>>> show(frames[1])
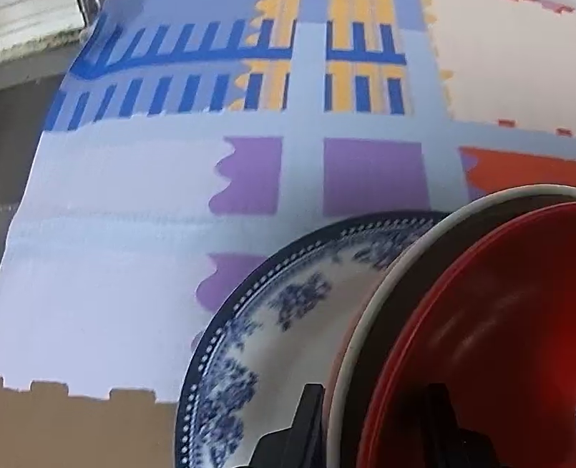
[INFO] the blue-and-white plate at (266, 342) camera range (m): 0.179
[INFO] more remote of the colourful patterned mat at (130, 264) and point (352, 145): point (352, 145)
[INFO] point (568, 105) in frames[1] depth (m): 0.286
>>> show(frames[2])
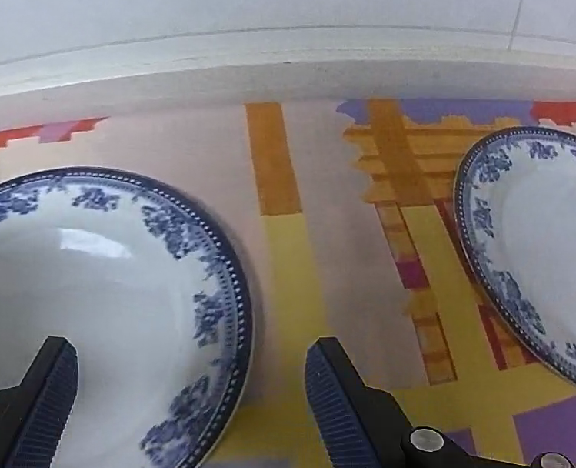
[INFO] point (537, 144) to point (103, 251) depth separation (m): 0.074
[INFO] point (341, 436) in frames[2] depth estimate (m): 0.093
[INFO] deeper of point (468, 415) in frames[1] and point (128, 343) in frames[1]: point (128, 343) in frames[1]
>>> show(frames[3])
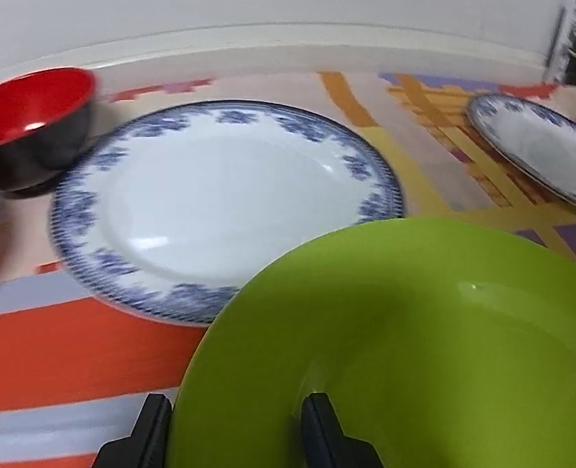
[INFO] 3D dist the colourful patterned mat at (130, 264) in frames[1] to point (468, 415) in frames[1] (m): 0.182
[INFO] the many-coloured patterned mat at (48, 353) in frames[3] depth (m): 0.169
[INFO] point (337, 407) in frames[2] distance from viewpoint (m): 0.096
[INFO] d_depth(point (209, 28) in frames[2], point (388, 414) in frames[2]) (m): 0.206
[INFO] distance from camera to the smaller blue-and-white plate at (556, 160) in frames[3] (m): 0.355
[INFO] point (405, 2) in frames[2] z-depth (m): 0.302
